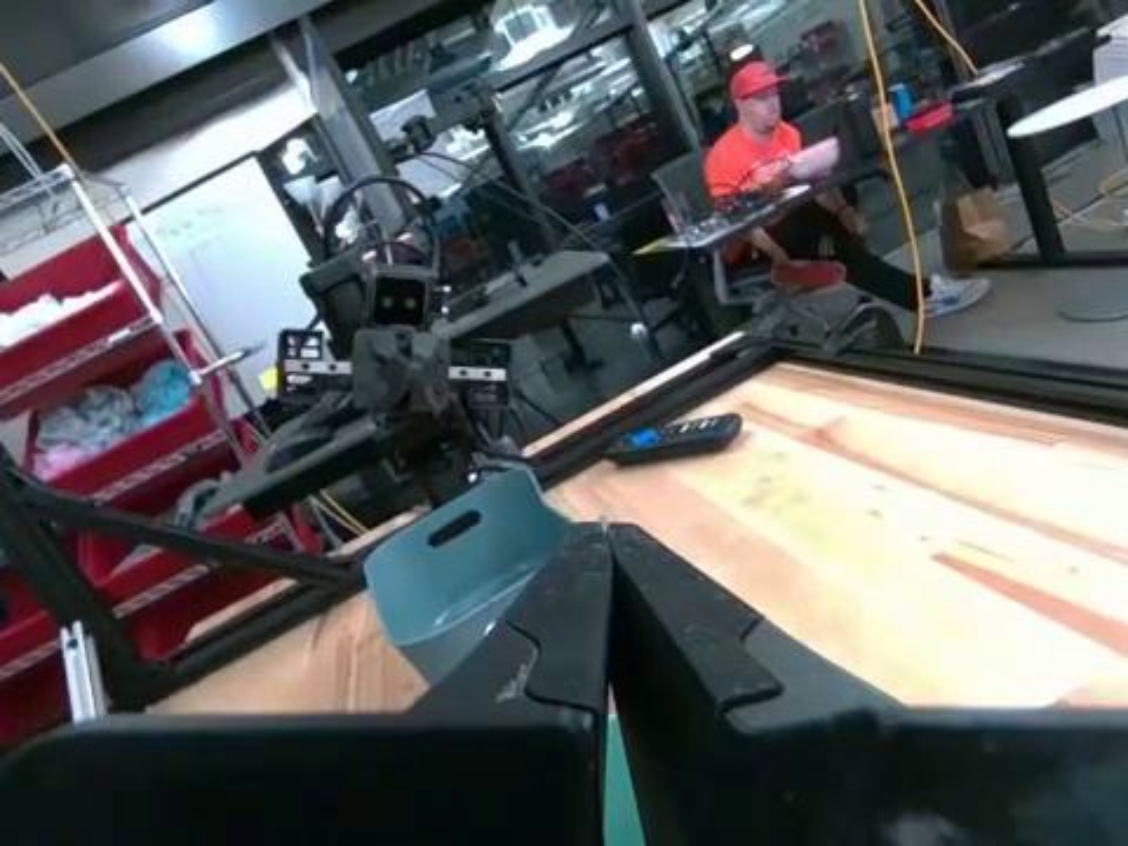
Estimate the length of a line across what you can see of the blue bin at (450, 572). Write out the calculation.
Actual span ≈ 15.4 cm
Edge pixels: (385, 634), (541, 498)
Span in the image = √((541 − 385)² + (634 − 498)²) = 207 px
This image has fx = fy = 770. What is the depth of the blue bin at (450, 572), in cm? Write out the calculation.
Distance from the camera = focal length × actual span / span in the image = 770 × 15.4 / 207 = 57.3 cm
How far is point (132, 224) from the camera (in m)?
2.93
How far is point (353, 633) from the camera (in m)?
0.68
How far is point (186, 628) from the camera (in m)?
2.50
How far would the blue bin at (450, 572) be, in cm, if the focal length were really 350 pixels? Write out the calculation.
Distance from the camera = focal length × actual span / span in the image = 350 × 15.4 / 207 = 26.0 cm
